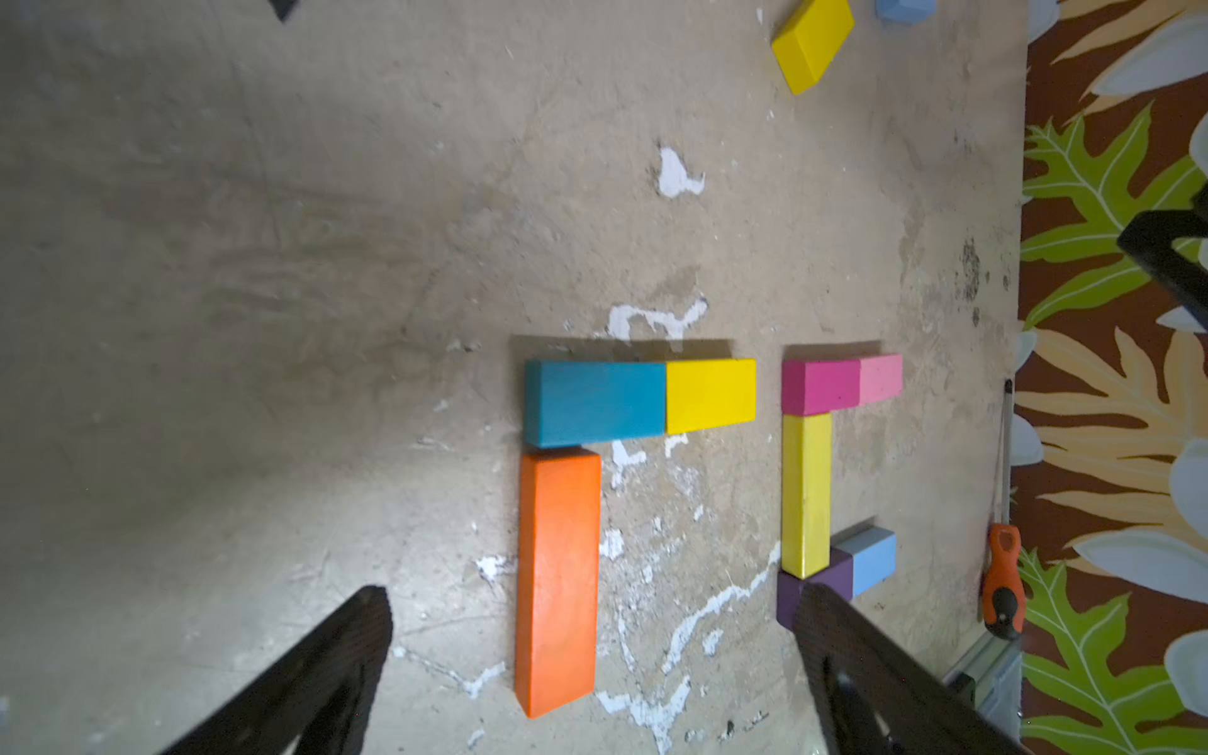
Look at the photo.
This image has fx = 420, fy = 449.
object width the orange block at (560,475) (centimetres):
3.1
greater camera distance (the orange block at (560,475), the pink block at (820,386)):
pink block
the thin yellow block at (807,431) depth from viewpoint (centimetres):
24.4
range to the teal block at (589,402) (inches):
6.4
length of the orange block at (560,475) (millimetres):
92
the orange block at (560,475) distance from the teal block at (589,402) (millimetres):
28
